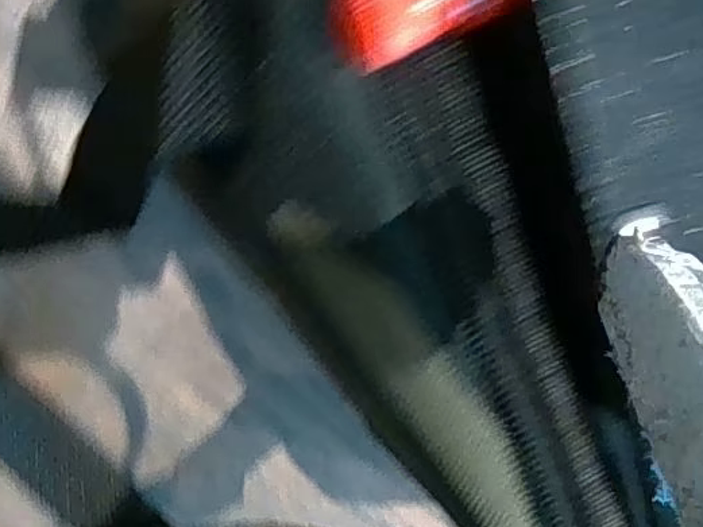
Operator: Which is closer to the camera if you compare point (x=255, y=468) and point (x=20, y=359)?
Robot: point (x=20, y=359)
Operator: Estimate the camera's range to point (x=88, y=360).
Robot: 10.8 in
Operator: Give me the range from the camera to point (x=234, y=290).
Robot: 11.3 in
Operator: Depth to point (x=190, y=440), please.
Robot: 11.7 in
Operator: Guess how far point (x=112, y=426) is from the lens.
Robot: 11.2 in
Operator: How far is point (x=58, y=498) from me, looking through this camera?
Robot: 11.2 in
